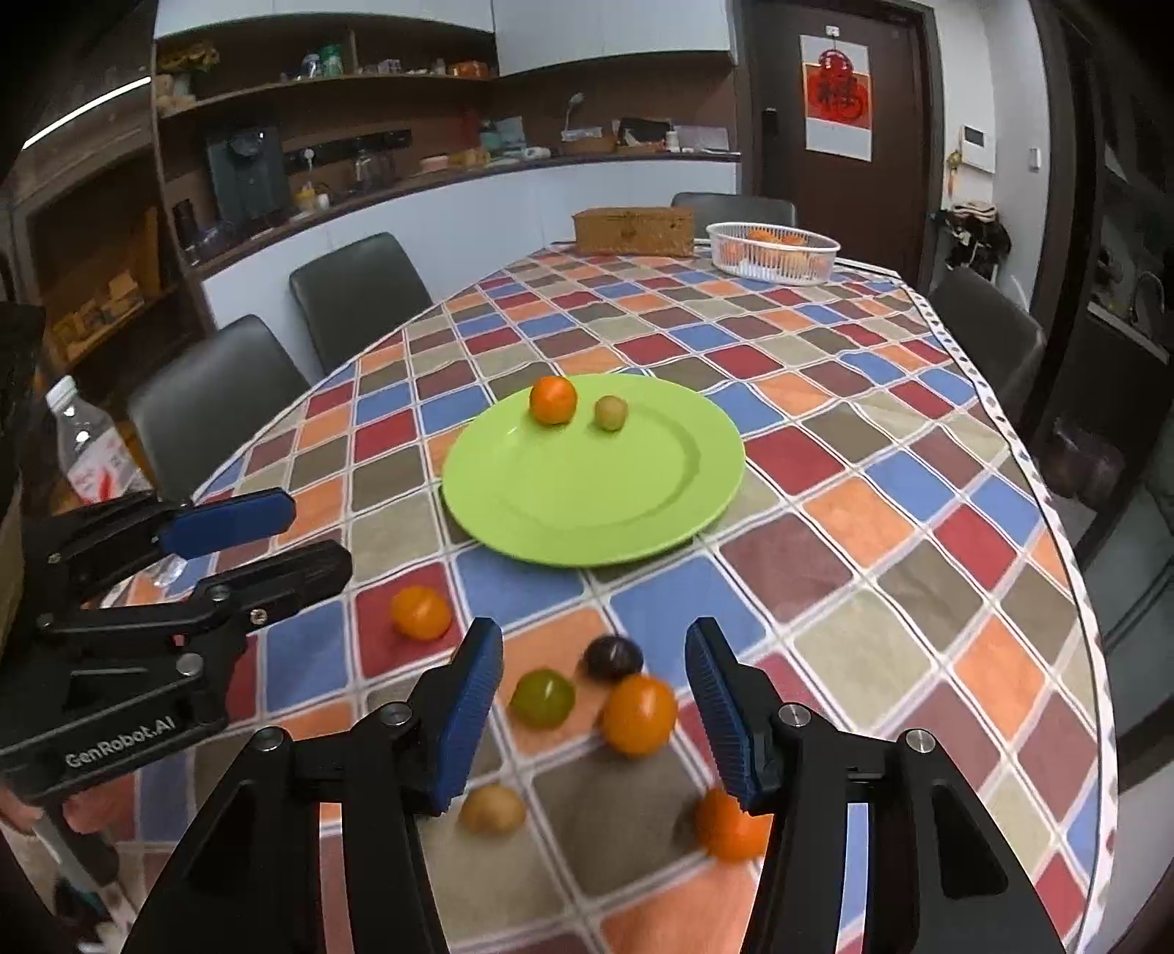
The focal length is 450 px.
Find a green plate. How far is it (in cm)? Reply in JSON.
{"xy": [572, 494], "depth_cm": 31.1}
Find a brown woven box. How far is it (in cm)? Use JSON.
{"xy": [658, 230], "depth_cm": 79.6}
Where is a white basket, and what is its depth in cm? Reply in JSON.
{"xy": [743, 256], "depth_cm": 68.9}
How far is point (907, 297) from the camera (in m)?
0.636
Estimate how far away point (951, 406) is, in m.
0.374
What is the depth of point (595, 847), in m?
0.154
